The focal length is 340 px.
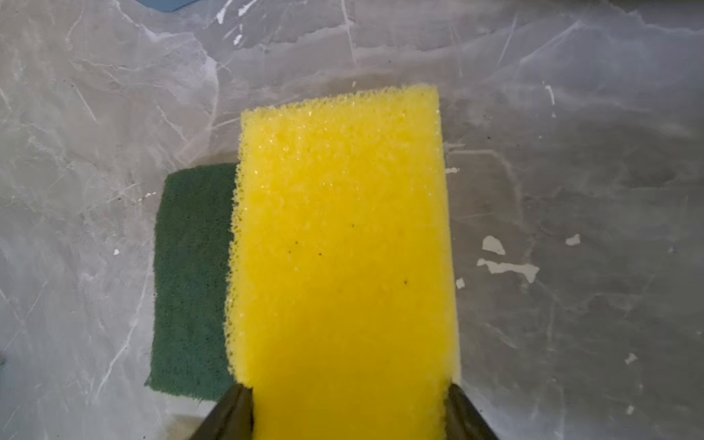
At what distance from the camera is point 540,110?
0.521ft

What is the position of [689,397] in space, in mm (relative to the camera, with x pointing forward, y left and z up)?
(129, -118, -58)

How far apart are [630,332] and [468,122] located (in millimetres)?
101

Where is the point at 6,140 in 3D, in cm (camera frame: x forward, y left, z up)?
(29.6, 31.2, 6.7)

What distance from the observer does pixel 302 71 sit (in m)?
0.20

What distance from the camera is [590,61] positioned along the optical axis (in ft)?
0.51

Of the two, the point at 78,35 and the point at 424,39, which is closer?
the point at 424,39

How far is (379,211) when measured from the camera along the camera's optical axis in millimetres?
102

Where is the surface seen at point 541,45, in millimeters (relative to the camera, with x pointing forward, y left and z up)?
(163, -88, 76)

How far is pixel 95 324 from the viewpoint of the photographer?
0.737 ft

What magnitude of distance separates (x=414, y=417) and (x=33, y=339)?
290 mm

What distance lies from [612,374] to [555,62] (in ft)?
0.41

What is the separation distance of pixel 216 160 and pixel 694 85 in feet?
0.77

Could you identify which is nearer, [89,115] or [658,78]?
[658,78]

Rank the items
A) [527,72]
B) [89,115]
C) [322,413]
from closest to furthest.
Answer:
[322,413]
[527,72]
[89,115]

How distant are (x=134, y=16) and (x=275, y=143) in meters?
0.25

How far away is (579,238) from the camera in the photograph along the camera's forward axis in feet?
0.48

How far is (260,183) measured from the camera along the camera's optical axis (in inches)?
4.36

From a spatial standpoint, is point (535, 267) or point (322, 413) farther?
point (535, 267)

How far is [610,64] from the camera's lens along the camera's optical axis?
0.501 feet

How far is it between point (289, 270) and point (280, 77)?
146 mm

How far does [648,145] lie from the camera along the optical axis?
0.472 feet

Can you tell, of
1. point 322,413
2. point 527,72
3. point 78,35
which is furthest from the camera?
point 78,35
